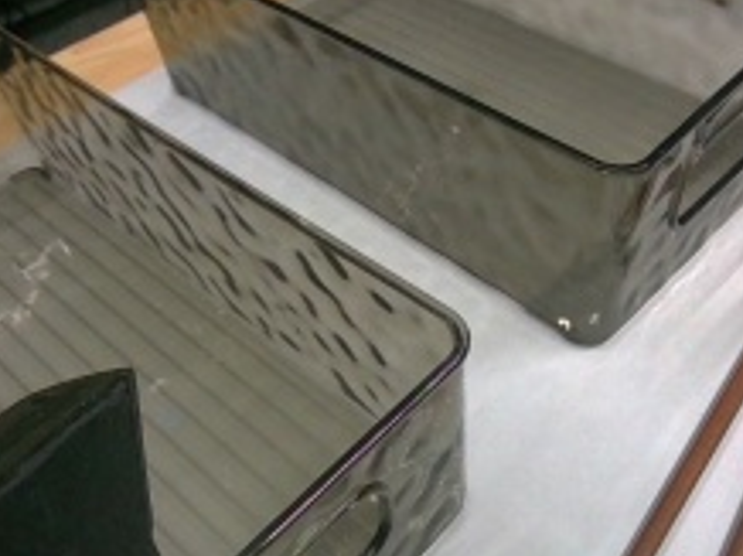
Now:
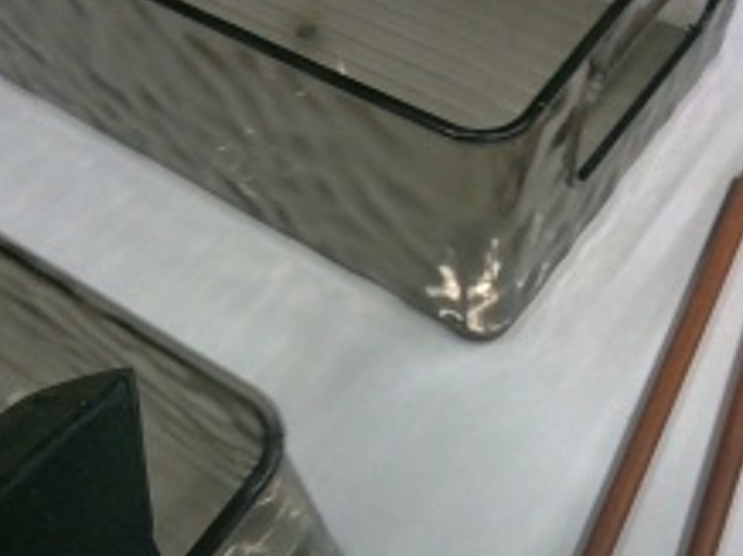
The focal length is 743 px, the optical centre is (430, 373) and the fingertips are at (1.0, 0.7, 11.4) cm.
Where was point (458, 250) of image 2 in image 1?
[581, 264]
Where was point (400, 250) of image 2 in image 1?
[532, 263]
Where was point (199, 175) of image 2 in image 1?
[371, 200]
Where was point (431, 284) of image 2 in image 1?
[553, 292]
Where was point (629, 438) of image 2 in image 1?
[701, 428]
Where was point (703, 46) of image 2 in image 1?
out of view
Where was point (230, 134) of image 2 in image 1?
[409, 167]
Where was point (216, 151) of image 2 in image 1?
[392, 180]
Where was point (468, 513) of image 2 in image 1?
[565, 470]
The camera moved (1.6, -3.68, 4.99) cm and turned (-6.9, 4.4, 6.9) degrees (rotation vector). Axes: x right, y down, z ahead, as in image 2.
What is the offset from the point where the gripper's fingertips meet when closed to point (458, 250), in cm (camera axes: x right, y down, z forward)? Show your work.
Same point in image 1: (581, 264)
Lens distortion: small
With the camera's turn undone = (581, 264) rotated by (6.9, -4.4, -6.9) degrees = (506, 158)
Shift in y = 158 − 250 = -92 px
Pixels from centre = 158 − 373 = -215 px
Depth = (focal length × move down − pixels from centre × move ahead) ÷ shift = (743 × (-3.68) − (-215) × 4.99) ÷ (-92) = (-2734.24 − (-1072.85)) ÷ (-92) = -1661.39 ÷ (-92) = 18.1 cm
Right of the camera = (x − centre x) × depth ÷ focal length = (458 − 430) × 18.1 ÷ 743 = 0.7 cm
Down from the camera = (y − centre y) × depth ÷ focal length = (250 − 373) × 18.1 ÷ 743 = -3.0 cm
Offset = (right, down, depth) − fingertips = (0.7, -3.0, 18.1) − (1.0, 0.7, 11.4) = (-0.3, -3.7, 6.7) cm
Between the fingers? no
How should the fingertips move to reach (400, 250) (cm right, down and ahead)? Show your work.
Same point in image 1: (532, 263)
Lens distortion: small
With the camera's turn undone = (532, 263) rotated by (6.9, -4.4, -6.9) degrees = (457, 162)
Shift in y = 162 − 250 = -88 px
Pixels from centre = 162 − 373 = -211 px
Depth = (focal length × move down − pixels from centre × move ahead) ÷ shift = (743 × (-3.68) − (-211) × 4.99) ÷ (-88) = (-2734.24 − (-1052.89)) ÷ (-88) = -1681.35 ÷ (-88) = 19.1 cm
Right of the camera = (x − centre x) × depth ÷ focal length = (400 − 430) × 19.1 ÷ 743 = -0.8 cm
Down from the camera = (y − centre y) × depth ÷ focal length = (250 − 373) × 19.1 ÷ 743 = -3.2 cm
Offset = (right, down, depth) − fingertips = (-0.8, -3.2, 19.1) − (1.0, 0.7, 11.4) = (-1.8, -3.9, 7.7) cm
Between the fingers? no
